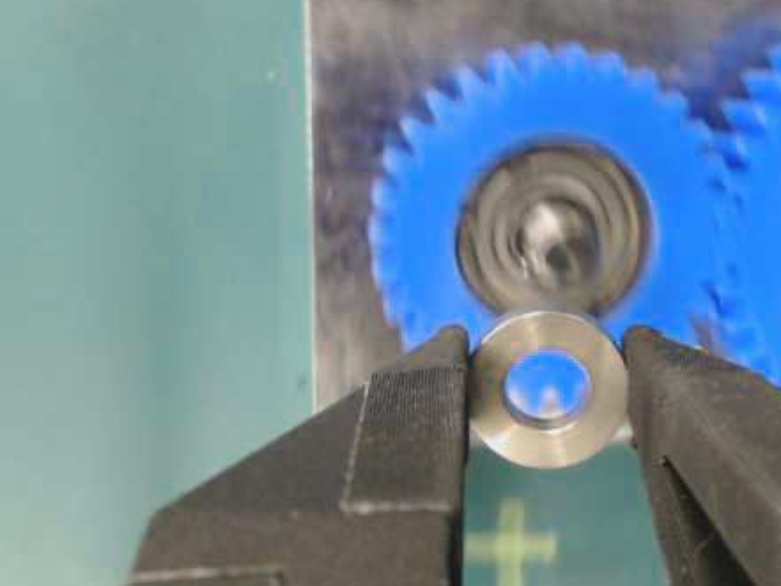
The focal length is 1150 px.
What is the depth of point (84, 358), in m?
0.27
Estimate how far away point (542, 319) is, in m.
0.16
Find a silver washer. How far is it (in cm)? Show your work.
Position in the image: (546, 445)
Edges: (548, 310), (548, 468)
Apparent size = 468 − 310 = 158 px
Actual size ≈ 2.3 cm
Distance from the camera = focal length × actual size ÷ apparent size = 1150 × 2.3 ÷ 158 = 16.7 cm
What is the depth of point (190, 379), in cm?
27.3
